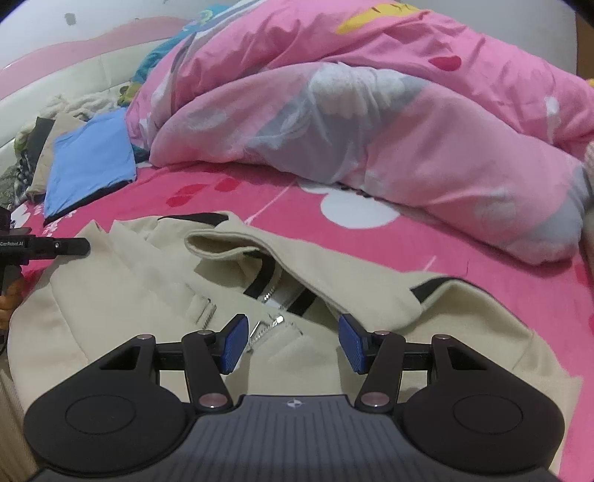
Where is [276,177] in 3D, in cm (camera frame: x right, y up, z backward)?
(-2.8, 12.2, -42.3)

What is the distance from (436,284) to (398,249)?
3.72 inches

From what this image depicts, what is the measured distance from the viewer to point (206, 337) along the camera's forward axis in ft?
0.30

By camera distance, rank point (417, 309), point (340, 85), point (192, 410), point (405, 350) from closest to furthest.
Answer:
point (192, 410), point (405, 350), point (417, 309), point (340, 85)

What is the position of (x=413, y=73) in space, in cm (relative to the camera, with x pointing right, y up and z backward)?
(15.0, 22.9, -27.2)

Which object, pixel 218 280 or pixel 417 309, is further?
pixel 218 280

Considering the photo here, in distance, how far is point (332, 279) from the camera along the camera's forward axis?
0.651 feet

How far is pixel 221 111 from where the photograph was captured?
0.39 metres

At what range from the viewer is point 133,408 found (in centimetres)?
4.7

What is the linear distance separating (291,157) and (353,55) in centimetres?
17.8

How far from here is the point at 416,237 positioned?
28.7 centimetres

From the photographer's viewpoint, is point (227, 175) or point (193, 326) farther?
point (227, 175)

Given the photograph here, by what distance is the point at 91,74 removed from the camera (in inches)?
30.41

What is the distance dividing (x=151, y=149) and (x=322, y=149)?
38.1 cm

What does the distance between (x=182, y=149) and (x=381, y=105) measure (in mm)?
360

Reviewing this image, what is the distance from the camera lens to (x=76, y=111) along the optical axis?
1.931ft

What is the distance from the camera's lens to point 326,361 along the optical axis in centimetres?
15.8

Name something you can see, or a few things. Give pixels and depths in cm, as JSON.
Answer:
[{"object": "folded blue garment", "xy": [93, 163], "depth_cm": 48.3}, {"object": "bright pink bedsheet", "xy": [482, 274], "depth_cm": 23.6}, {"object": "pink patterned duvet", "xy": [371, 122], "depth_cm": 29.6}, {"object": "silver zipper", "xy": [266, 327], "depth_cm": 19.1}]
